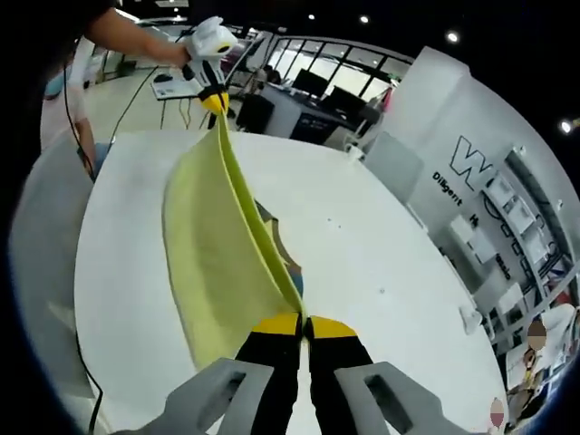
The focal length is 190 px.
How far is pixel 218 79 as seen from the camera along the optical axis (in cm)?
25.6

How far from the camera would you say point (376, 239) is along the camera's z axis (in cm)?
54.6

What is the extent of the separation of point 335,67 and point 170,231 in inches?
190.06

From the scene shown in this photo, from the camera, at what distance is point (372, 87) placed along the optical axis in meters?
2.781

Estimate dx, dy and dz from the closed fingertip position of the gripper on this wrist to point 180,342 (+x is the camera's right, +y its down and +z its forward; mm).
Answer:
(-168, 96, 52)

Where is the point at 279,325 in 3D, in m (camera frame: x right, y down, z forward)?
(-0.011, 0.051, 0.089)

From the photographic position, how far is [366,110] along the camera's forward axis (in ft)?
6.915

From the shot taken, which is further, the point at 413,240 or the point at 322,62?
the point at 322,62

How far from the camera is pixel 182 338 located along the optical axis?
184 mm

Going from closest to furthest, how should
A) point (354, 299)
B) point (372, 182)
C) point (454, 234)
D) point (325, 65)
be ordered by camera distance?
point (354, 299), point (372, 182), point (454, 234), point (325, 65)

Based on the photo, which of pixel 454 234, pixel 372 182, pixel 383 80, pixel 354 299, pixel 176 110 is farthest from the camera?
pixel 383 80

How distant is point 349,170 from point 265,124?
204.4 centimetres

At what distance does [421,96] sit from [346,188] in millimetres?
2300

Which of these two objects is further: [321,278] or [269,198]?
[269,198]

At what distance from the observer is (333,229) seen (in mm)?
484

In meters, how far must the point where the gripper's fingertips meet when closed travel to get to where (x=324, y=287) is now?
0.232

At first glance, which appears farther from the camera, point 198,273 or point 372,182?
point 372,182

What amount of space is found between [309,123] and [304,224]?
2041 mm

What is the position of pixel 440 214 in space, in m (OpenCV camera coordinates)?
(1.783, -0.153, 1.977)

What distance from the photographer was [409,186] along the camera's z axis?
116.5 centimetres

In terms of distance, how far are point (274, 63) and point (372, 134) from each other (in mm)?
4423

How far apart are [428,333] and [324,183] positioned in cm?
57.2

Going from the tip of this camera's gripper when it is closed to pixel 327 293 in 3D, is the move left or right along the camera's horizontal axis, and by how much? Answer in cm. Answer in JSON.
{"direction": "right", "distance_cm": 3.8}

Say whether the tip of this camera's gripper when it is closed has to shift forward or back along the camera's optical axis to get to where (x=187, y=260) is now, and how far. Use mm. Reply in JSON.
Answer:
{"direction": "forward", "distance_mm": 89}

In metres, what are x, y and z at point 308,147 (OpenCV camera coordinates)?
(0.034, -0.362, 0.825)

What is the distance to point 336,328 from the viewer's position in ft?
0.289

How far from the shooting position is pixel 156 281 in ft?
0.704
